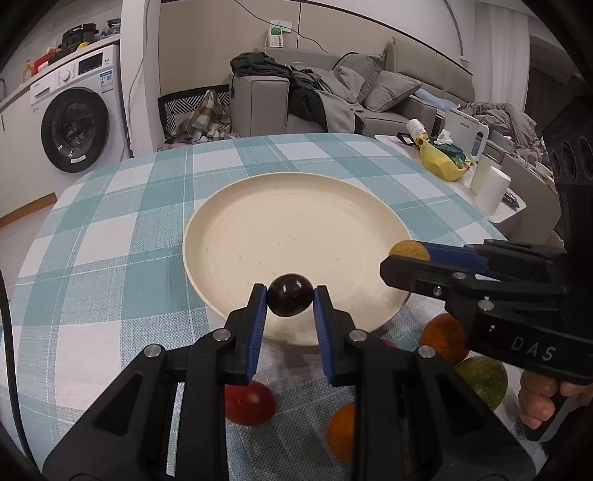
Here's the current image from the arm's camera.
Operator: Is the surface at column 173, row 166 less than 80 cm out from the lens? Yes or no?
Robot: yes
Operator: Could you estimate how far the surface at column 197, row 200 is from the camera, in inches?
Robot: 10 in
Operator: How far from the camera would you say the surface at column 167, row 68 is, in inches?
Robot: 42 in
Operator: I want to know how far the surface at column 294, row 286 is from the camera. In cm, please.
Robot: 12 cm
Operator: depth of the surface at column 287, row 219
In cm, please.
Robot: 23 cm
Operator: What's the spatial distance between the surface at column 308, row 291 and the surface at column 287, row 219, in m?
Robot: 0.12 m
